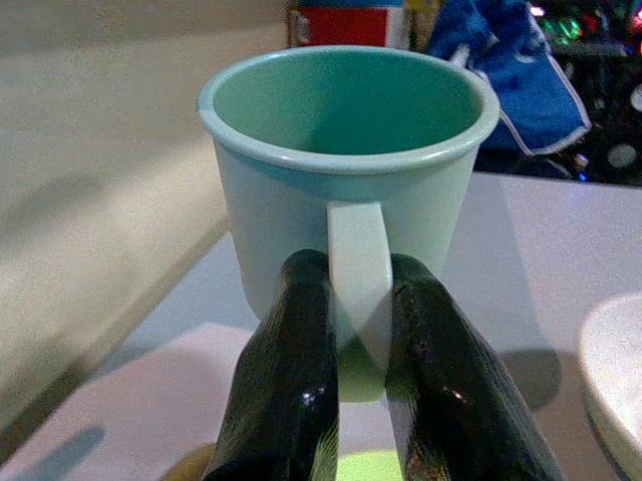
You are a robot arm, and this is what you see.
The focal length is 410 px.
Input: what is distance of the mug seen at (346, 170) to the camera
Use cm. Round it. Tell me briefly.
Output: 8 centimetres or so.
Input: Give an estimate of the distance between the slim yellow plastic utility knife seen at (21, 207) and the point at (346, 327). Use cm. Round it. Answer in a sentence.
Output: I can't spot any slim yellow plastic utility knife.
